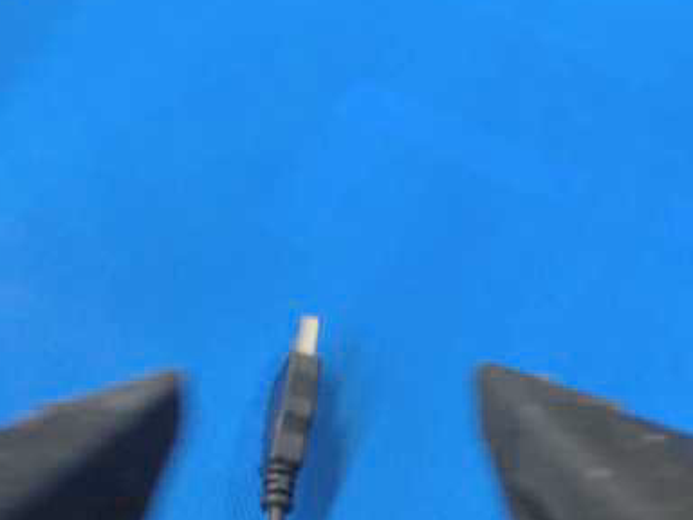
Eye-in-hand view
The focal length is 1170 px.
1. Please give distance of the plug near 298,374 from the point at 583,351. Round it.
About 8 centimetres
2. distance from camera to the point at 578,78? Round it.
About 36 centimetres
3. Need depth of the plug near 298,374 from the camera. Round it.
About 26 centimetres
4. Camera distance of the point at 360,392? Round it.
About 27 centimetres
5. depth of the point at 302,356
Round it.
About 26 centimetres
6. How far away from the viewer does the point at 583,351 sit? Round it.
About 29 centimetres
7. How far from the camera would you say the point at 248,427 is? Round it.
About 26 centimetres
